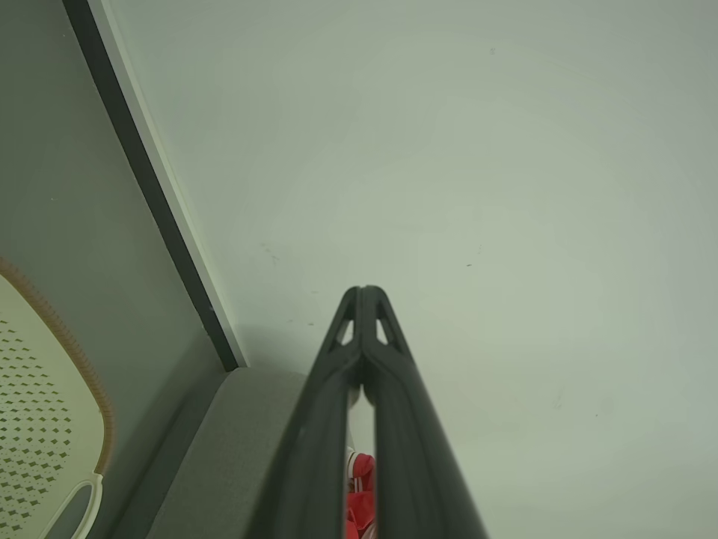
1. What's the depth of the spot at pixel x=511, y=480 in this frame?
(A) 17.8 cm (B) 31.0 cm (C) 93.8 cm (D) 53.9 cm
C
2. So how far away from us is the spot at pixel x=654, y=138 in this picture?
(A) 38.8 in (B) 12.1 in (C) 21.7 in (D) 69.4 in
C
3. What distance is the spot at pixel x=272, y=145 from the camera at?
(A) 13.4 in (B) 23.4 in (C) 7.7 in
B
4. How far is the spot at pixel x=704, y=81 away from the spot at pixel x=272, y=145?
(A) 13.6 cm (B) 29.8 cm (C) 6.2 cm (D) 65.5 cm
D
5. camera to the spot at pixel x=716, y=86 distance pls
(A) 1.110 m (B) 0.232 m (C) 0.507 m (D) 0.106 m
C
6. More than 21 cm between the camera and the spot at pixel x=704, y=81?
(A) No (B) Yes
B
